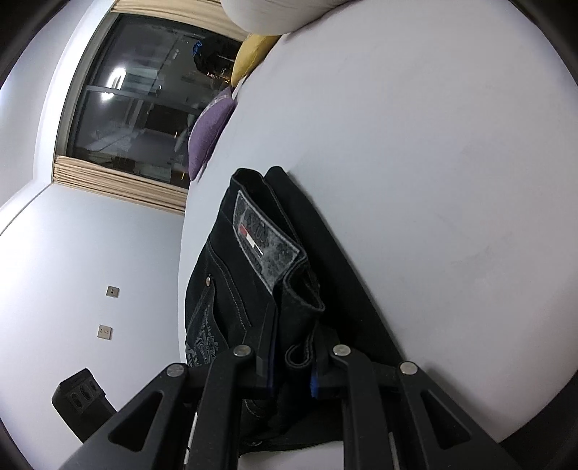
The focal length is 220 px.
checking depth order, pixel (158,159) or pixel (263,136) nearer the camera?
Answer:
That's pixel (263,136).
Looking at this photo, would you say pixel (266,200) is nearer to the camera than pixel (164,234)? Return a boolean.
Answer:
True
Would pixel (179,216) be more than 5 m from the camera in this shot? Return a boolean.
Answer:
False
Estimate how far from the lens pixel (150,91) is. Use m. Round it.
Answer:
The camera is 2.1 m from pixel (150,91).
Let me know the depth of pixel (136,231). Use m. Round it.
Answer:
That's 1.9 m.
